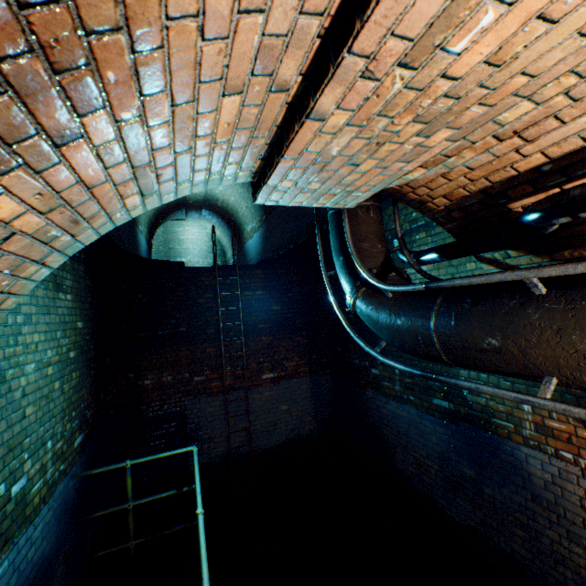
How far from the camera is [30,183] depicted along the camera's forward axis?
0.92 meters

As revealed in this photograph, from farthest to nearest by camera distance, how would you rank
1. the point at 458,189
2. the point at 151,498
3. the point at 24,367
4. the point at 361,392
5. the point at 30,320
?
the point at 361,392
the point at 151,498
the point at 30,320
the point at 24,367
the point at 458,189

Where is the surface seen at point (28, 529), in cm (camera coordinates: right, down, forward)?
(-230, 206, 255)

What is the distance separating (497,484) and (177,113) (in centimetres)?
454

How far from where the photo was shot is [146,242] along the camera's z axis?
13258 millimetres

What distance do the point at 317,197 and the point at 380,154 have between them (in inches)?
23.6

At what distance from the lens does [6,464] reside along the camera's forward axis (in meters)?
2.32

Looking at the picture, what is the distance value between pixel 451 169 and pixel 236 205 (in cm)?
1317

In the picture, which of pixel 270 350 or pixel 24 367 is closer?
pixel 24 367

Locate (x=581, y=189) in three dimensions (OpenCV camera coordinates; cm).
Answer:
(122, -44, 123)

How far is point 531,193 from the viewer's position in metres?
1.82

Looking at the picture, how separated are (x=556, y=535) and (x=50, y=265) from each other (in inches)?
184

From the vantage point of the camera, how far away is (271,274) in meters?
6.73

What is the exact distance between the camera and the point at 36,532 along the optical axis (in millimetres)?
2662

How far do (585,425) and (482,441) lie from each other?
1169 millimetres

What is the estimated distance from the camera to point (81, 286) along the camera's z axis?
4.29 m

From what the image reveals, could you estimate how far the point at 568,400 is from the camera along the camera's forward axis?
2.59 meters

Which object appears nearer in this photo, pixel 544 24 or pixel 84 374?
pixel 544 24

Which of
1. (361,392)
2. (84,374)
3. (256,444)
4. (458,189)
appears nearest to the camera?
(458,189)

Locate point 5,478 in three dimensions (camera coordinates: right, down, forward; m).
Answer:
(-2.24, 1.44, 2.28)

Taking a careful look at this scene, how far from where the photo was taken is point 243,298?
21.2ft

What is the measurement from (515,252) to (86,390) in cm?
537

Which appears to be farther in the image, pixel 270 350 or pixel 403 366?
pixel 270 350
